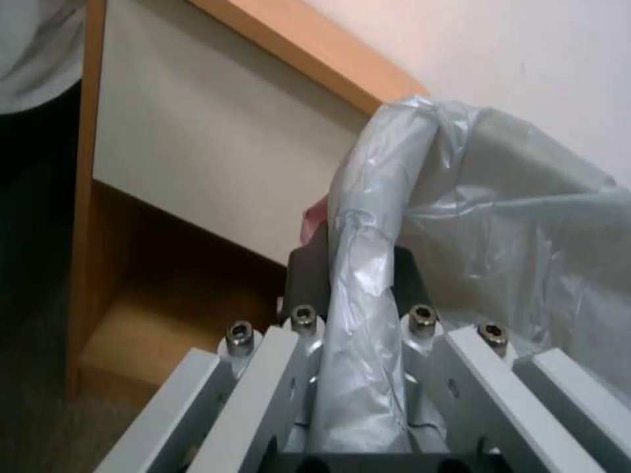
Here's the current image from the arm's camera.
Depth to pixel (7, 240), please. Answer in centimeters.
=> Roughly 46 cm.
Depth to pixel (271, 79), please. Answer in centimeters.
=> 25 cm, roughly.
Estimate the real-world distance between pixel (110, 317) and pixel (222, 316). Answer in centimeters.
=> It comes to 16 cm.
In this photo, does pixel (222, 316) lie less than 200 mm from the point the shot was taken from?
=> no
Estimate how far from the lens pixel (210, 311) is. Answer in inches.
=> It's roughly 21 in from the lens.
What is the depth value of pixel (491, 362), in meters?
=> 0.07 m or so.
